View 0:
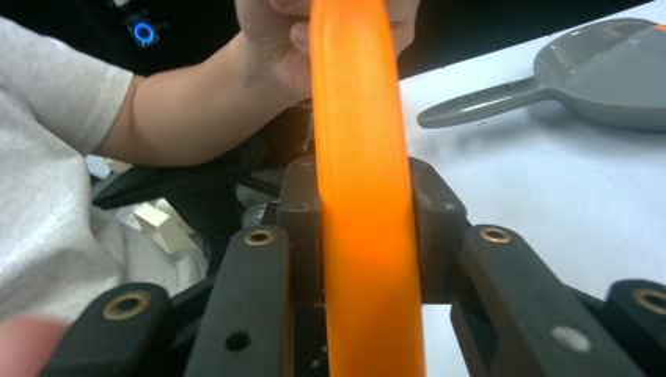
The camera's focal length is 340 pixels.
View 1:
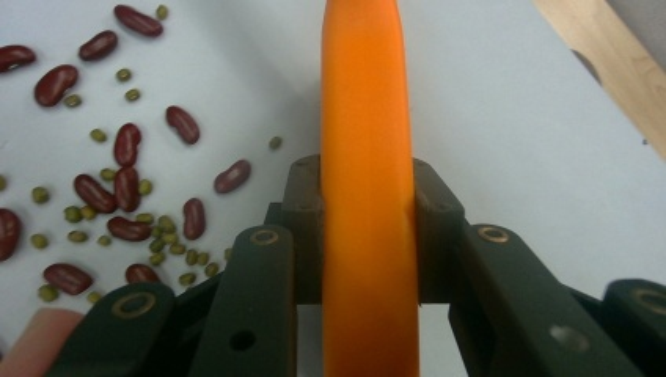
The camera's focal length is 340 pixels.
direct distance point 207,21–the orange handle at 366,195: 12 centimeters.
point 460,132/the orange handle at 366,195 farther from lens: Point 460,132.
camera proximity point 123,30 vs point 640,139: Point 123,30.
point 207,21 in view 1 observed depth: 14 centimeters.
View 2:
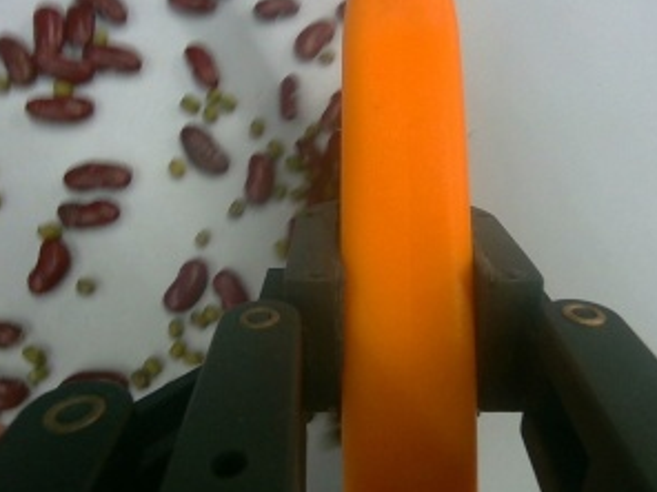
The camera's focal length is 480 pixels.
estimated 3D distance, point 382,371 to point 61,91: 13 centimeters.
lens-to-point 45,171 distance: 14 centimeters.
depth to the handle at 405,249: 7 centimeters.
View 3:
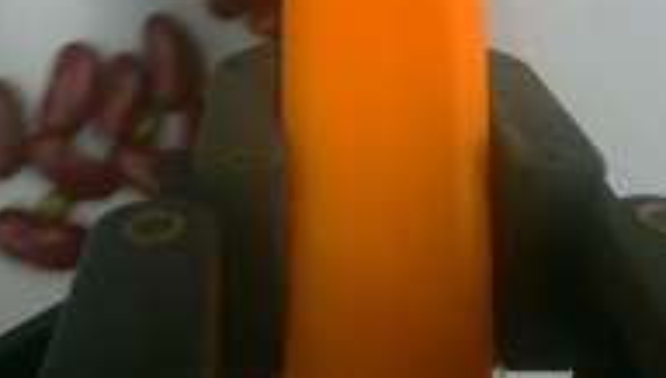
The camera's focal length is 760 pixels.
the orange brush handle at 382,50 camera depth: 7 centimeters.
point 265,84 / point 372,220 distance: 2 centimeters.
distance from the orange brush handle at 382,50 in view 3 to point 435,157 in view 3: 1 centimeter.
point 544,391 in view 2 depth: 6 centimeters.
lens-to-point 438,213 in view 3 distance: 7 centimeters.
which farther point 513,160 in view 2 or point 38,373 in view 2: Point 513,160 in view 2.
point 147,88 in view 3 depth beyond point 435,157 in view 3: 6 centimeters.
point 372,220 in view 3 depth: 7 centimeters.
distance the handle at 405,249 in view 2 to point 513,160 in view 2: 12 centimeters.
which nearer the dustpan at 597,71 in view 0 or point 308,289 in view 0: Point 308,289 in view 0.
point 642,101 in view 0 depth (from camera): 26 centimeters.
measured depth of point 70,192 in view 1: 11 centimeters.
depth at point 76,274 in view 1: 11 centimeters.
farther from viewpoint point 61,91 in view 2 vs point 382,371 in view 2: Point 61,91 in view 2.
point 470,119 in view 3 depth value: 7 centimeters.
